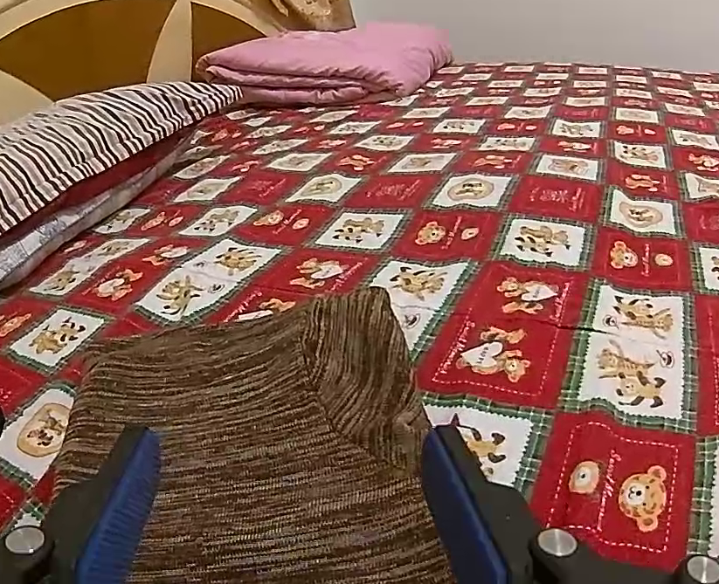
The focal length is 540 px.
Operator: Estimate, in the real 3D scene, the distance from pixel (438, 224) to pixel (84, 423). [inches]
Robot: 14.7 in
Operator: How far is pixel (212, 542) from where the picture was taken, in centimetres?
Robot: 21.8 cm
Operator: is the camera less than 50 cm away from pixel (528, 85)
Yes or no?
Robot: no
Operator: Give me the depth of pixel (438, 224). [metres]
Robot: 0.528 m
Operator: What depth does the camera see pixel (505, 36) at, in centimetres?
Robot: 189.3 cm
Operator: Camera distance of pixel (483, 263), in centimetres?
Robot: 45.0 cm
